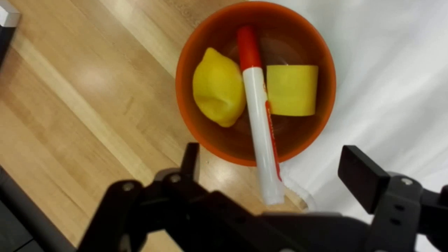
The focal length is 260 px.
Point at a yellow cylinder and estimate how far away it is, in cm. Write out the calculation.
Location: (292, 90)
Endpoints: (292, 65), (292, 116)
Size in the image = 116 - 65 = 51 px
Actual size ~ 3.7 cm
Distance = focal length * actual size / size in the image = 260 * 3.7 / 51 = 18.9 cm
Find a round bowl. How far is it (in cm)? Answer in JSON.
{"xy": [297, 138], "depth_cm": 21.1}
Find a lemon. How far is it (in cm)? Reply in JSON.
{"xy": [218, 88], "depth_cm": 19.8}
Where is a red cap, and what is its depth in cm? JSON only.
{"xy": [250, 49], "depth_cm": 19.9}
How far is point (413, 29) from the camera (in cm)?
20.0
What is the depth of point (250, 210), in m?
0.283
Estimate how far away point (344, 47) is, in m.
0.215
